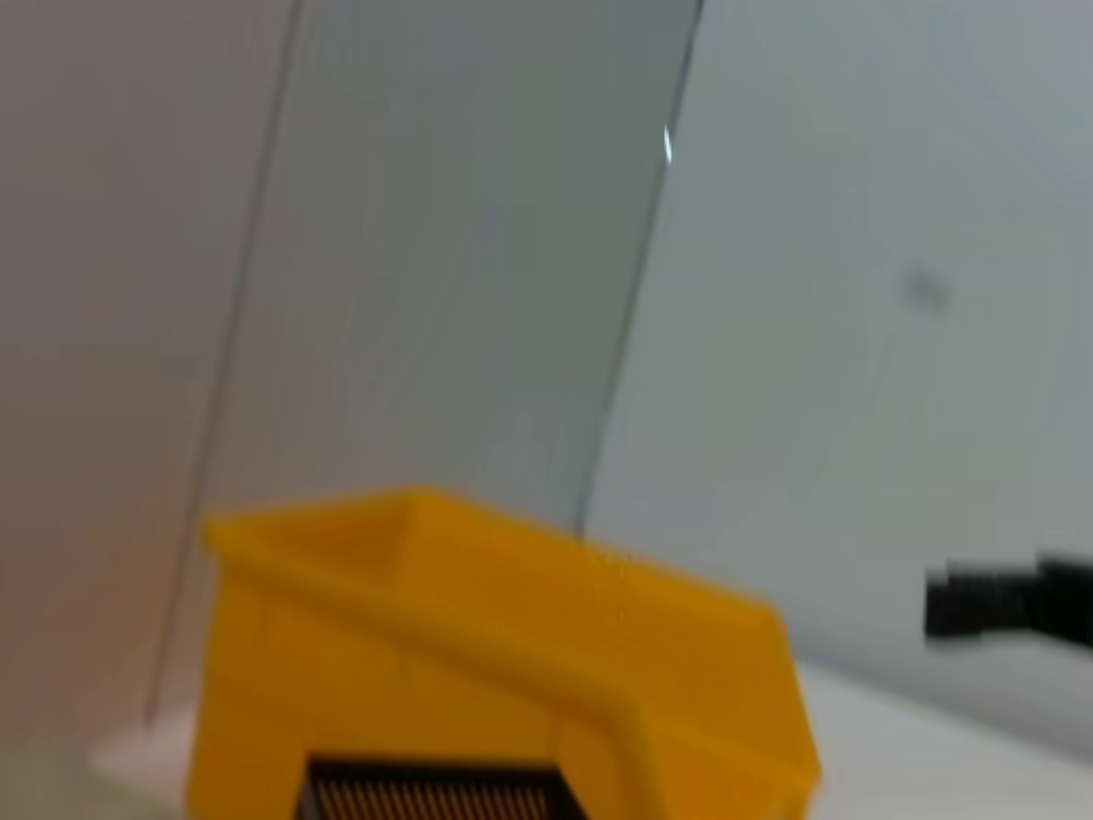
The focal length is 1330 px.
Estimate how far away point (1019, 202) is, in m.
0.873
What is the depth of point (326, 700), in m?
0.468
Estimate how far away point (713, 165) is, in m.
0.938
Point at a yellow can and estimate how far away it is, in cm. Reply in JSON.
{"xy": [492, 659], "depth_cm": 44.0}
